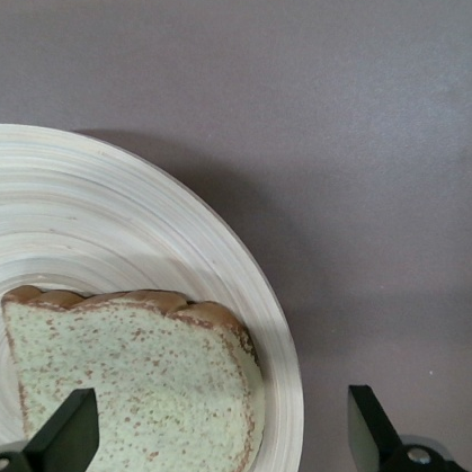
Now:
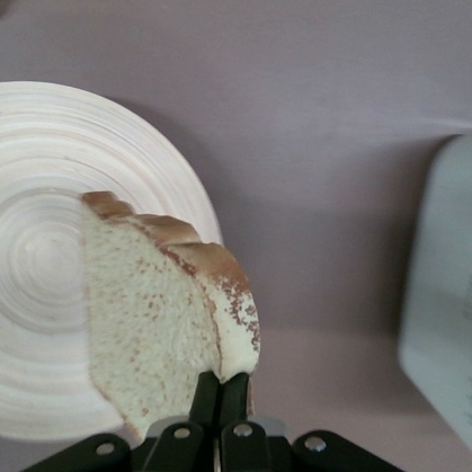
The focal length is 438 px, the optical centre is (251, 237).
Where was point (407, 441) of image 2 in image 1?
out of view
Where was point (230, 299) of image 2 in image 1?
moved
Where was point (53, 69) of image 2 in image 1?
[28, 99]
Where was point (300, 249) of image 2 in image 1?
[422, 338]
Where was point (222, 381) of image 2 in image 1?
on the gripper
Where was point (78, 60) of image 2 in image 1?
[61, 81]
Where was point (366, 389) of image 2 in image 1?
out of view
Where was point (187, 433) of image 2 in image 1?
on the gripper
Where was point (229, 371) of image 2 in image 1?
moved
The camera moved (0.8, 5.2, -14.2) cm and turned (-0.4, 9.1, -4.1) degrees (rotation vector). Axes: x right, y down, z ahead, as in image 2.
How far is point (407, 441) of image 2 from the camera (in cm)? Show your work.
Same point in image 1: out of view, so can't triangulate
Depth ≈ 45.2 cm
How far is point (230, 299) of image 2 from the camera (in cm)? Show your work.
Same point in image 1: it moved, so can't triangulate
Depth ≈ 14.4 cm
